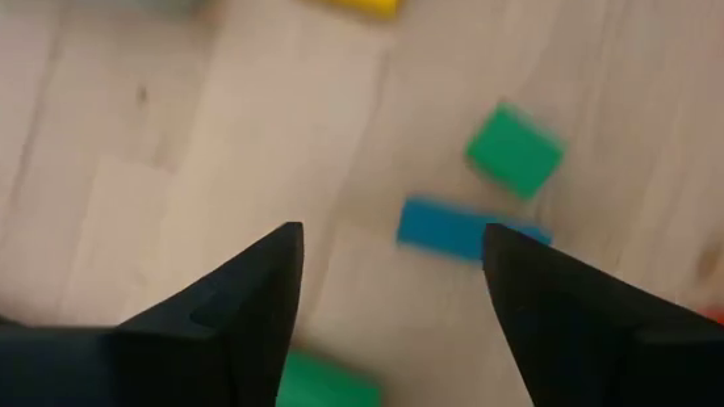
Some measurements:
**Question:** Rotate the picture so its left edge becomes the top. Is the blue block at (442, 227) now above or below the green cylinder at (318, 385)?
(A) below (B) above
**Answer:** A

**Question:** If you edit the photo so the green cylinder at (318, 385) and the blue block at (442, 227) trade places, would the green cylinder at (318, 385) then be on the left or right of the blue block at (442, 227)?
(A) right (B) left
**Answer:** A

